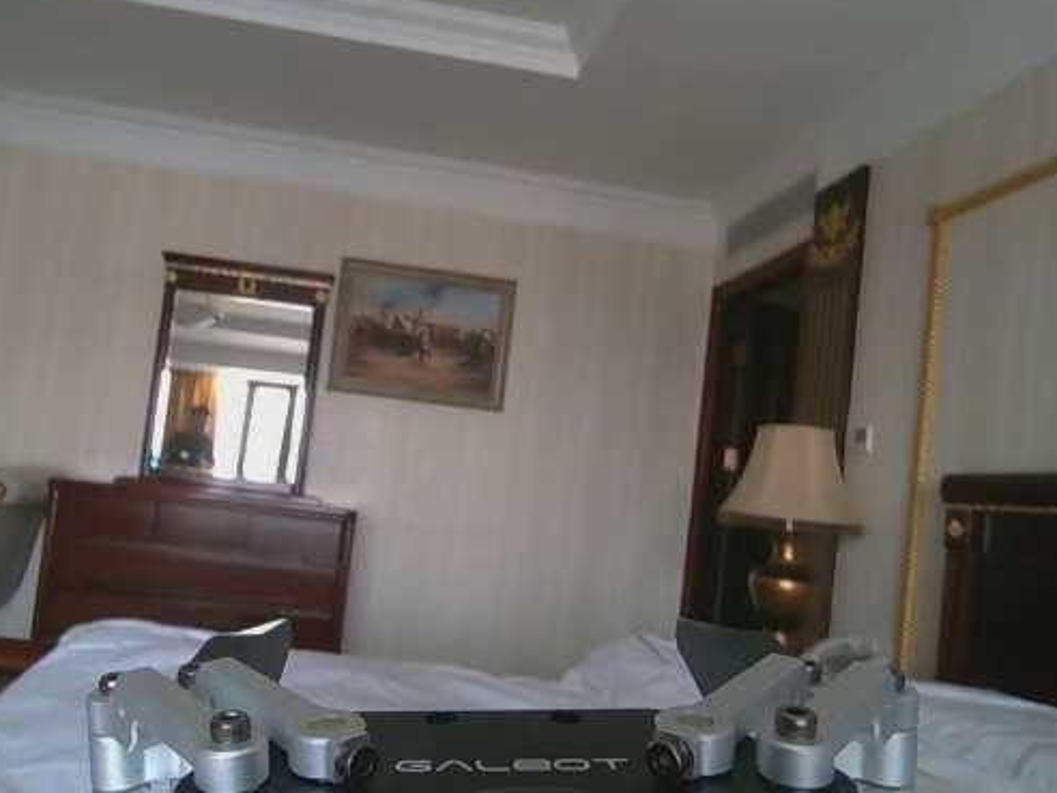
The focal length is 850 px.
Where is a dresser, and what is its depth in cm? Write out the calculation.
Position in the image: (170, 551)
Opposite edges: (43, 556), (346, 568)
Apparent size = √((346 − 43)² + (568 − 556)²) = 303 px
Physical size ≈ 111.0 cm
Depth = focal length × physical size / apparent size = 850 × 111.0 / 303 = 311.4 cm
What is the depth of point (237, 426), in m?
3.64
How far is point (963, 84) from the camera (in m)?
2.40
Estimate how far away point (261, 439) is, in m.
3.65
